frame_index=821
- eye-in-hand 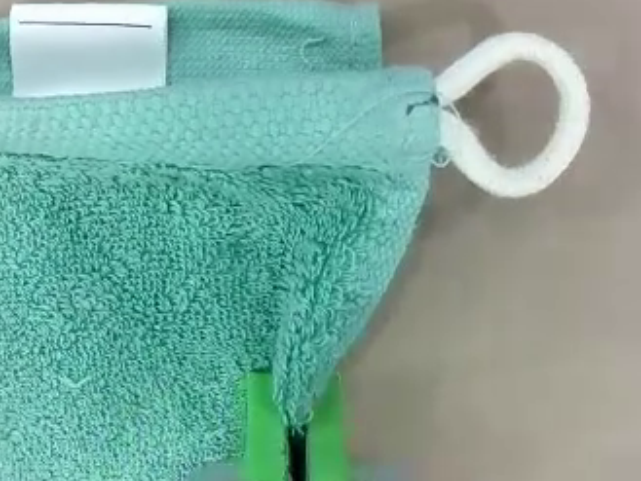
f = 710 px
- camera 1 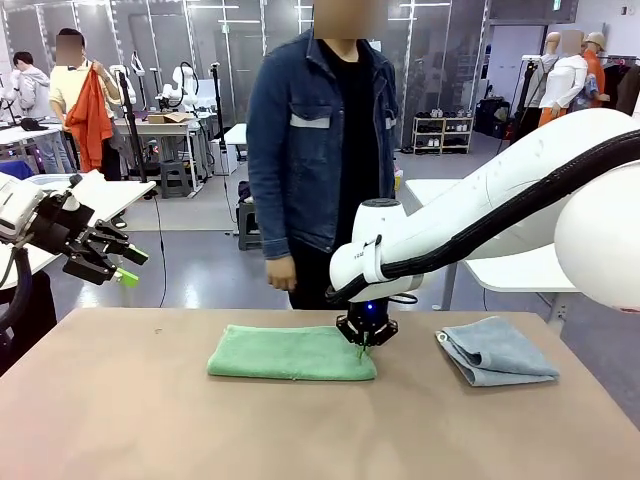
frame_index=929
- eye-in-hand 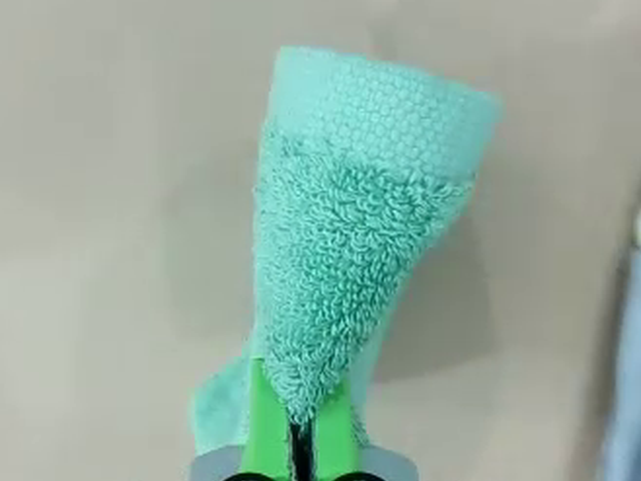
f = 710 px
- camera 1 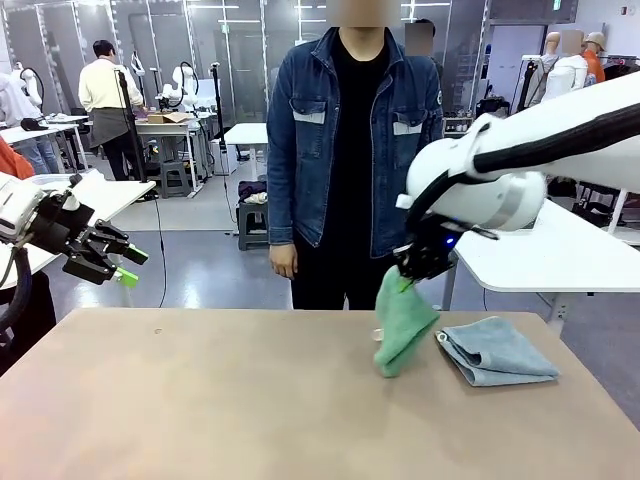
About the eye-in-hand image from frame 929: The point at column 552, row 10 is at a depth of 291 mm.
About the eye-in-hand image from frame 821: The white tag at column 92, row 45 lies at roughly 123 mm from the camera.
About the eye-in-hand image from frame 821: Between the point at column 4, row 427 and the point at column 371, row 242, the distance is 92 mm.
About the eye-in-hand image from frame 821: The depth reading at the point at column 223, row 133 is 121 mm.
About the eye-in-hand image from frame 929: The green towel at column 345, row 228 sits 130 mm from the camera.
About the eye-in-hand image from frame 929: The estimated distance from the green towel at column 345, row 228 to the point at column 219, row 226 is 211 mm.
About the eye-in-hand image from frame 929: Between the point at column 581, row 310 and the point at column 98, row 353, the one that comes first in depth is the point at column 581, row 310.
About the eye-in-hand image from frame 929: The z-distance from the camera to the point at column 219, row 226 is 335 mm.
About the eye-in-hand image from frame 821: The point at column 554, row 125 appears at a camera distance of 138 mm.
